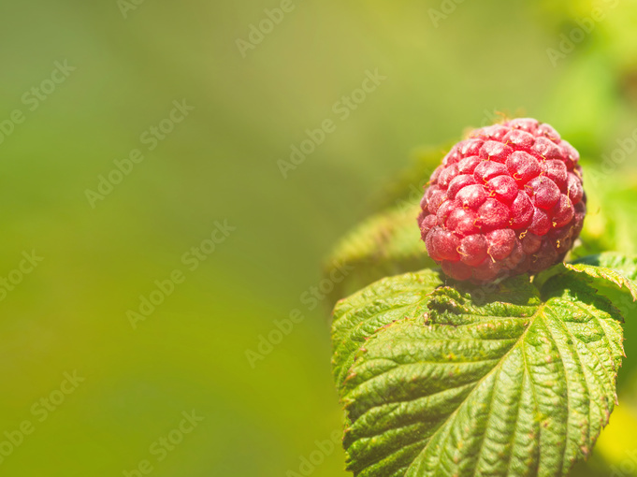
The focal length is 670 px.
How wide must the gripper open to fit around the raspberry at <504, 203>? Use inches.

0.7 in.

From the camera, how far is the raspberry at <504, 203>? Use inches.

2.6 in.

